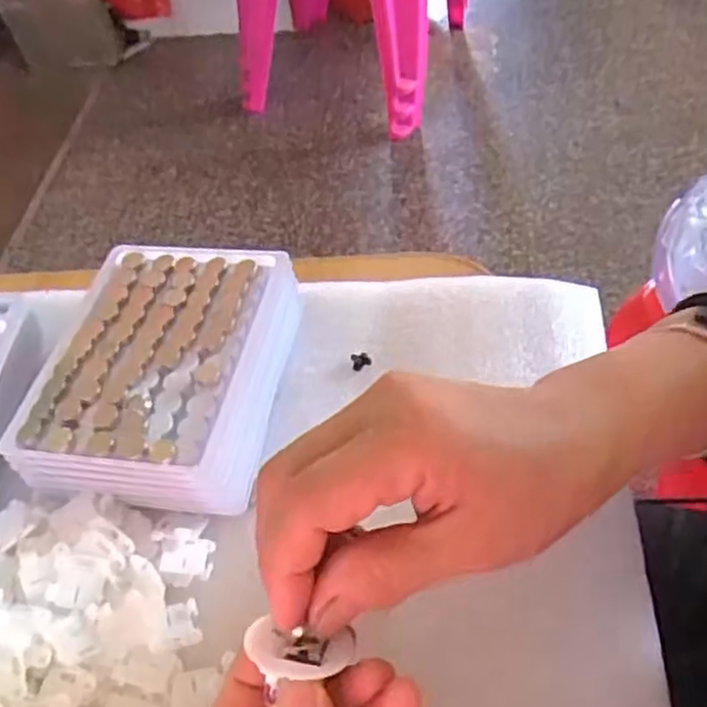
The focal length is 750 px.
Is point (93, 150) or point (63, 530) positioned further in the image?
point (93, 150)

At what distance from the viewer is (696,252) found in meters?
0.619

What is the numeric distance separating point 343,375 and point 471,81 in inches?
64.20

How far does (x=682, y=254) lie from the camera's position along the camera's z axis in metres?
0.629

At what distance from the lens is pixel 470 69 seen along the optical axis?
1865 mm

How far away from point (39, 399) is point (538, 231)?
4.148 ft

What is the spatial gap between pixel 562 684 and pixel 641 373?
0.117 meters

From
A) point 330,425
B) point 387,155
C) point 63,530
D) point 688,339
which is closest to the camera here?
point 330,425

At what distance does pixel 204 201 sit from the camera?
156.8 cm

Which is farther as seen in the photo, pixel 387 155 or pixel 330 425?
pixel 387 155

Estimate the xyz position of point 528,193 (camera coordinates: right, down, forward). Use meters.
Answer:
(0.367, -0.337, 1.559)

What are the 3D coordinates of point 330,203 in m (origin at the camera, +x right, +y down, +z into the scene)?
(-0.048, -0.318, 1.589)

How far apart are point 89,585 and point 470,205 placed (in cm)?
136.7

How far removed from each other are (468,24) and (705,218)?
1.554 meters

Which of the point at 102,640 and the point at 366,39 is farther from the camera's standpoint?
the point at 366,39

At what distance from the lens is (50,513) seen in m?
0.326

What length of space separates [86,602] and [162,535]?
0.124 feet

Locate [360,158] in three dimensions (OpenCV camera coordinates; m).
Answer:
(0.016, -0.450, 1.724)

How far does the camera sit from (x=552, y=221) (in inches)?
58.57

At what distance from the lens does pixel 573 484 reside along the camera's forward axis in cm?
23.9

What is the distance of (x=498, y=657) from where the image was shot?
10.75 inches

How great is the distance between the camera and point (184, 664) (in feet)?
0.961

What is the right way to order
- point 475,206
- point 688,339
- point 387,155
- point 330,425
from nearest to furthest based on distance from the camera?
point 330,425 < point 688,339 < point 475,206 < point 387,155
